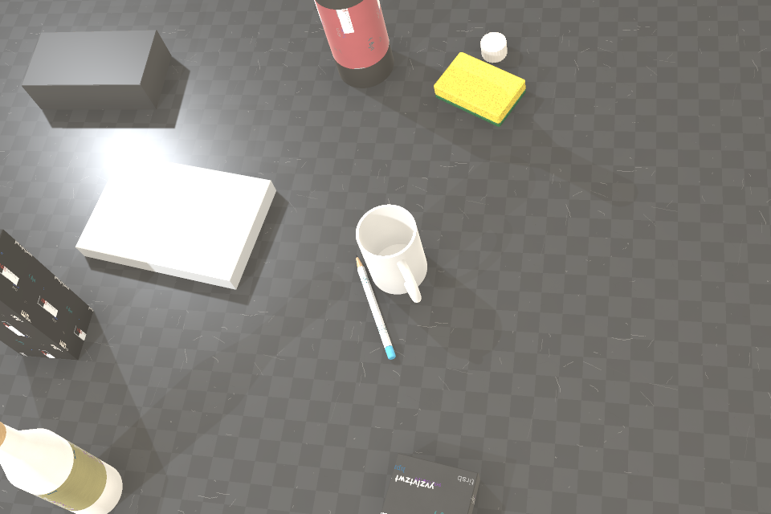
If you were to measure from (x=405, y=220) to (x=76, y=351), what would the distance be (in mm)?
424

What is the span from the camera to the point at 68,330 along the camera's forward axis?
106.0 cm

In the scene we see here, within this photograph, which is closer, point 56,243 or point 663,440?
point 663,440

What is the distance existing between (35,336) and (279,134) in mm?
394

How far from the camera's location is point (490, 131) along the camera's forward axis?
44.65 inches

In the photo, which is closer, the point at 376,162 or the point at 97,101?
the point at 376,162

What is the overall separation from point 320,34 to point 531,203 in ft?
1.32

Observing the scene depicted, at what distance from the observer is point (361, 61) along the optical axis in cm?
115.1

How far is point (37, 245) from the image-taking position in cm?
117.2

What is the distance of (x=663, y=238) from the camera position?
40.44 inches

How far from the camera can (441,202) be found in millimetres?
1099

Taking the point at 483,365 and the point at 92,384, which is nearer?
the point at 483,365

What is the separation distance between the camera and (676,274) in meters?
1.00

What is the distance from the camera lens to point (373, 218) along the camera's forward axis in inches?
39.96

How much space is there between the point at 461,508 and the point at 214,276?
0.40 m

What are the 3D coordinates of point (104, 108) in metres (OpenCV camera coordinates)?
(-0.390, -0.206, 1.255)

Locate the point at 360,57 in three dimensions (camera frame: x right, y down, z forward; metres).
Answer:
(-0.032, -0.252, 1.144)
